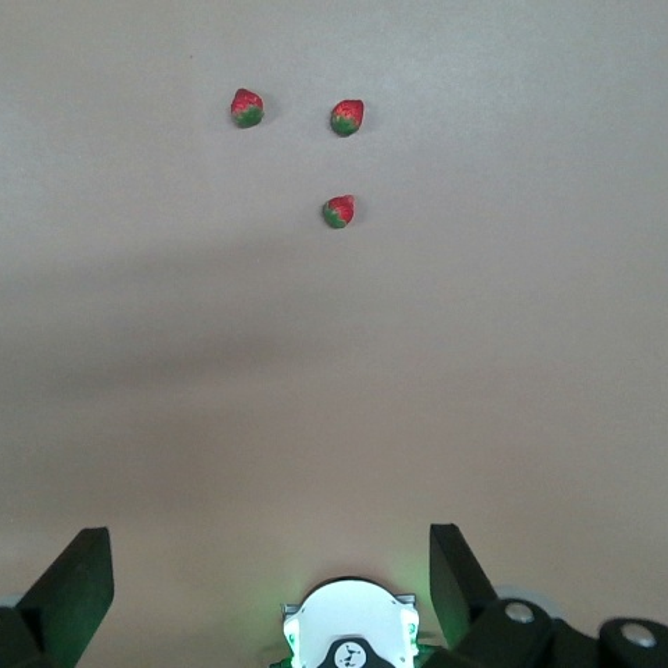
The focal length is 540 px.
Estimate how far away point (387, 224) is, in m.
0.59
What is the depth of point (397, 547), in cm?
73.5
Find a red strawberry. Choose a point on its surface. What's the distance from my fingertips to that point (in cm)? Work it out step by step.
Where the fingertips would meet: at (271, 532), depth ≈ 16.4 cm
Red strawberry: at (245, 110), depth ≈ 53.8 cm
Ahead = object depth − fingertip depth = 53.8 − 16.4 = 37.4 cm
Right of the fingertips ≈ -5.1 cm
Down from the fingertips ≈ -28.6 cm
Total distance = √(ahead² + right² + down²) = √(37.4² + (-5.1)² + (-28.6)²) = 47.4 cm
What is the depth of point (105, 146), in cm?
57.2
